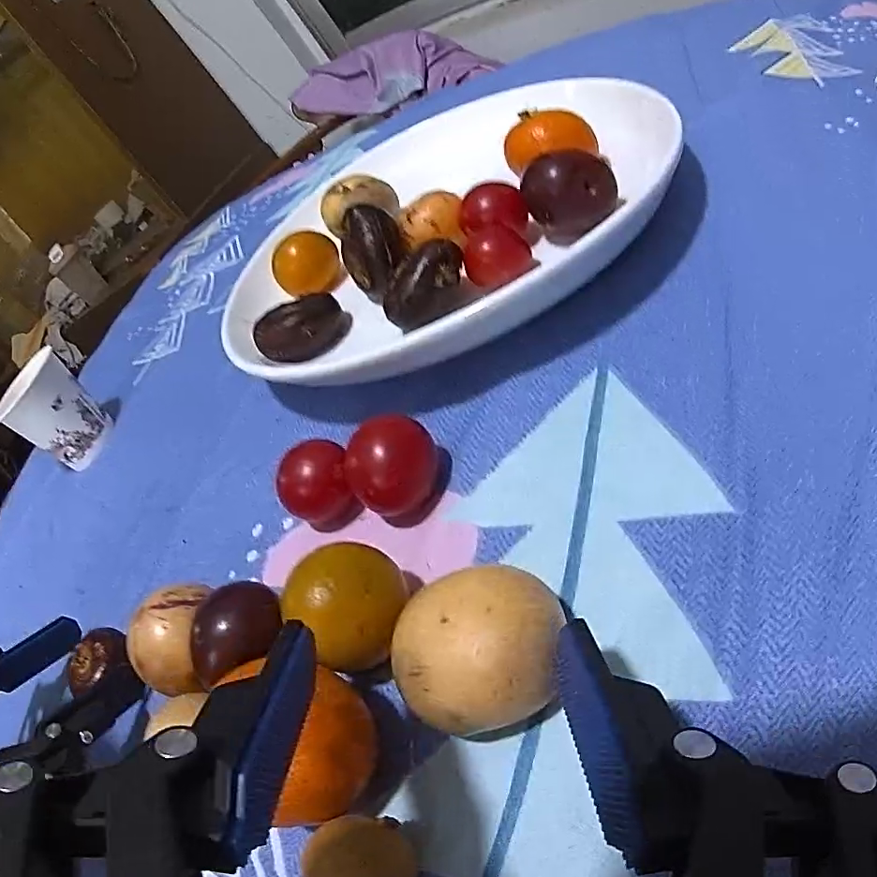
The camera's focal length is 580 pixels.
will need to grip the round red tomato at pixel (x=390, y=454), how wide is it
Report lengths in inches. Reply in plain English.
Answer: A grasp on the round red tomato at pixel (x=390, y=454) requires a jaw opening of about 1.2 inches.
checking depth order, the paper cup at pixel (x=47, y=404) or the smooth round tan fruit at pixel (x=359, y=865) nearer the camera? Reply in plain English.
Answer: Of the smooth round tan fruit at pixel (x=359, y=865) and the paper cup at pixel (x=47, y=404), the one nearer the lens is the smooth round tan fruit.
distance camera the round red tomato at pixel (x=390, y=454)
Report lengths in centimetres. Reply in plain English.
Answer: From the lens, the round red tomato at pixel (x=390, y=454) is about 18.1 centimetres away.
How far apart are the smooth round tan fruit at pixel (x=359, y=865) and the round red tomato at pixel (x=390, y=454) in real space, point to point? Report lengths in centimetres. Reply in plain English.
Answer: The vector from the smooth round tan fruit at pixel (x=359, y=865) to the round red tomato at pixel (x=390, y=454) has a length of 11.9 centimetres.
